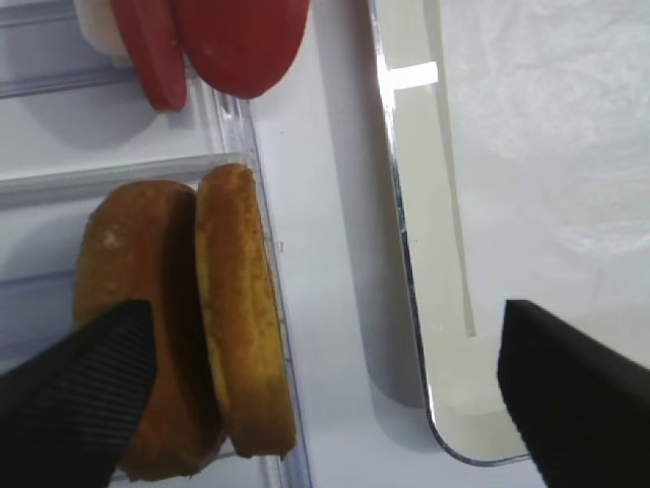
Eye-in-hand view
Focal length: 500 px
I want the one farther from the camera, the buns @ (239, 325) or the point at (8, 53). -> the point at (8, 53)
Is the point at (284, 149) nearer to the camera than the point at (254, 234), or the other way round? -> the point at (254, 234)
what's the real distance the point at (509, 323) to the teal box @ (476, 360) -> I don't see the teal box anywhere in the frame.
